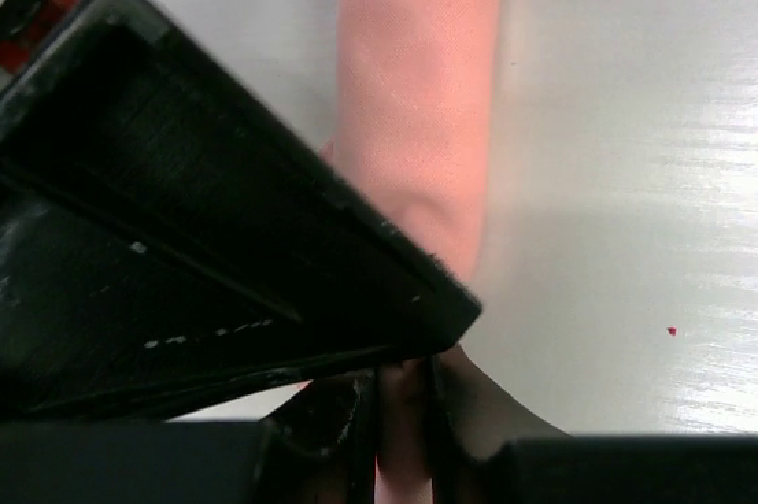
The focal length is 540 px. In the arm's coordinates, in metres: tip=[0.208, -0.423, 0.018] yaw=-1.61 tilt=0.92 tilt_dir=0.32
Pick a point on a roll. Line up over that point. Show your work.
Roll: pixel (416, 96)
Spot straight below the gripper: (403, 328)
Error right in the picture ≈ 0.012 m
Error up in the picture ≈ 0.058 m
Picture right, in the arm's axes = (cos(yaw), sin(yaw)) = (cos(-1.61), sin(-1.61)) = (-0.039, -0.999)
Picture up, in the arm's axes = (-sin(yaw), cos(yaw)) = (0.999, -0.039)
Move = error right × picture right + error up × picture up = 0.012 × (-0.039, -0.999) + 0.058 × (0.999, -0.039) = (0.057, -0.014) m
Goal = tip + move = (0.208, -0.423) + (0.057, -0.014) = (0.265, -0.437) m
Length of the move = √(0.057² + (-0.014)²) = 0.059 m
Lined up before moving (within 0.02 m)? 0.059 ≥ 0.02, so no
